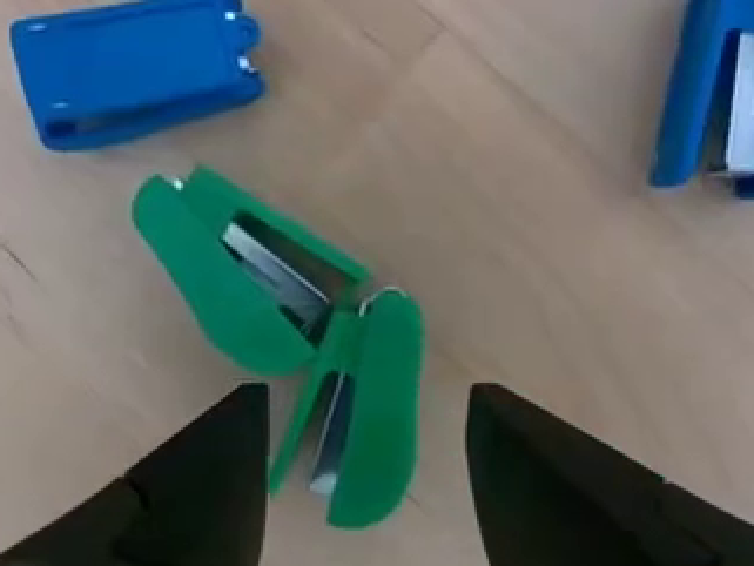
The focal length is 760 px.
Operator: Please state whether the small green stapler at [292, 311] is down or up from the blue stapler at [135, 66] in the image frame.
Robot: Down.
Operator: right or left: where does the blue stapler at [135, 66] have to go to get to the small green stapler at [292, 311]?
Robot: Right.
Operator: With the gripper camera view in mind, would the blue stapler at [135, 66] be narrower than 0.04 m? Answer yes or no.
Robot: Yes.
